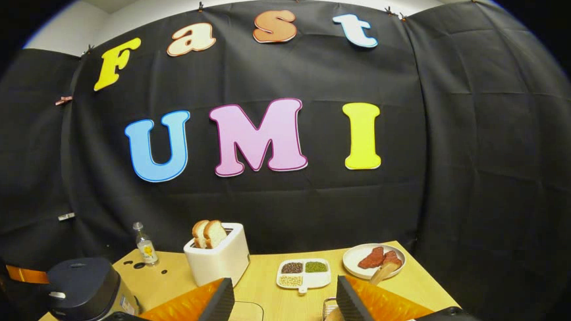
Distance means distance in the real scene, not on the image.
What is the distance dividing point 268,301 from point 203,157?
2.023 ft

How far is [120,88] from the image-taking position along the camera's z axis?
27.23 inches

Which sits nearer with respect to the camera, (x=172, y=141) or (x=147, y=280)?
(x=147, y=280)

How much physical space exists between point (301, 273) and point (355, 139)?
62.2cm

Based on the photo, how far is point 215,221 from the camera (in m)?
0.559

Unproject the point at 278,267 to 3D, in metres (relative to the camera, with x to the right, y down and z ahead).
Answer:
(-0.024, 0.394, 0.608)

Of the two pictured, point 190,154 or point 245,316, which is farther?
point 190,154

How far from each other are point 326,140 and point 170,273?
82.3 cm

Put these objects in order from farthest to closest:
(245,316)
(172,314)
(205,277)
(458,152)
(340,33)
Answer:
(340,33) → (458,152) → (205,277) → (245,316) → (172,314)

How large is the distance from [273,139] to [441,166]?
0.801 meters

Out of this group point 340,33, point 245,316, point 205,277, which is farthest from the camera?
point 340,33

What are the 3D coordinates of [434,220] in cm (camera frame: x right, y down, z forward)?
(74.6, 31.0, 81.9)

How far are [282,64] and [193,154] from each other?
22.01 inches

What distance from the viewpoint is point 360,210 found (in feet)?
2.812

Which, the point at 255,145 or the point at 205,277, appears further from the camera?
the point at 255,145

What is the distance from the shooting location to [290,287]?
1.565 feet

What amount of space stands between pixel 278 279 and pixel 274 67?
2.895 ft

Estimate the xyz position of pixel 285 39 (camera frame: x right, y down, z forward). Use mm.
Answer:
(1, -642, 830)

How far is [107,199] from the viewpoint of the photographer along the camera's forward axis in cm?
69.1

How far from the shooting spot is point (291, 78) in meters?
0.819

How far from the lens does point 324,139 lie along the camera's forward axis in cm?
83.5

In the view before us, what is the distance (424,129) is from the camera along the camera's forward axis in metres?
0.896

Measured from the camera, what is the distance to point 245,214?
0.800 meters
